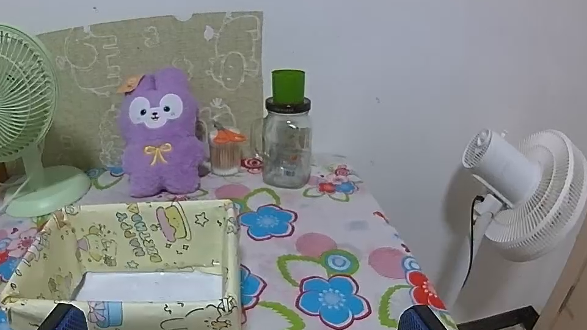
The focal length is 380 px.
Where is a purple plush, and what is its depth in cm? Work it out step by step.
Position in the image: (164, 153)
Endpoints: (122, 135), (195, 129)
Apparent span = √((195 - 122)² + (135 - 129)²) = 73 px
Actual span ≈ 12.3 cm
Depth = focal length × actual span / apparent span = 380 × 12.3 / 73 = 64.0 cm
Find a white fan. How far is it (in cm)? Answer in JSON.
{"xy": [537, 183], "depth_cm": 56.0}
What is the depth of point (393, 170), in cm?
76.5
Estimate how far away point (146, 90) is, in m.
0.608
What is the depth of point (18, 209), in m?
0.562
